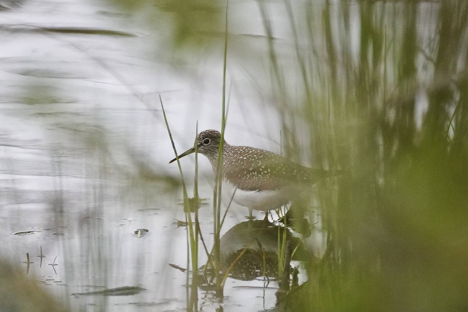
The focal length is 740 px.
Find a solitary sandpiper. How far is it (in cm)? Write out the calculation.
Location: (254, 173)
Opposite edges: (191, 148), (301, 192)
Span in the image = √((301 - 191)² + (192 - 148)²) = 118 px
Physical span ≈ 15.4 cm
Distance = focal length × physical span / span in the image = 740 × 15.4 / 118 = 96.6 cm
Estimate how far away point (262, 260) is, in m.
0.91
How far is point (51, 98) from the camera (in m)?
0.57
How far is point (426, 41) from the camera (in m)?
0.57
